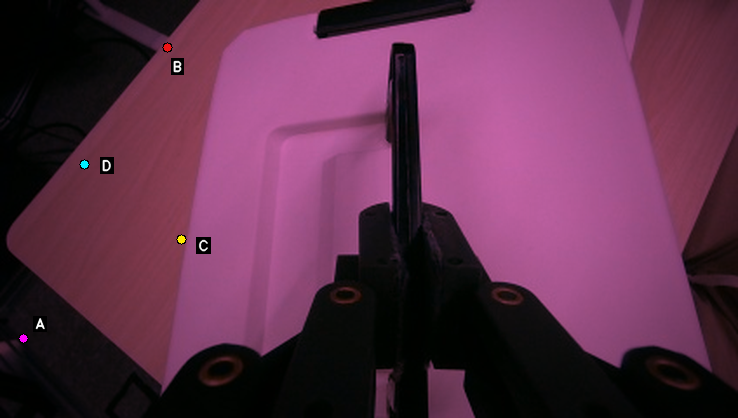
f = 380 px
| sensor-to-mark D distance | 45.6 cm |
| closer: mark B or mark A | mark B |
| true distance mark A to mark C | 128.8 cm |
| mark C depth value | 39.7 cm |
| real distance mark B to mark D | 18.0 cm |
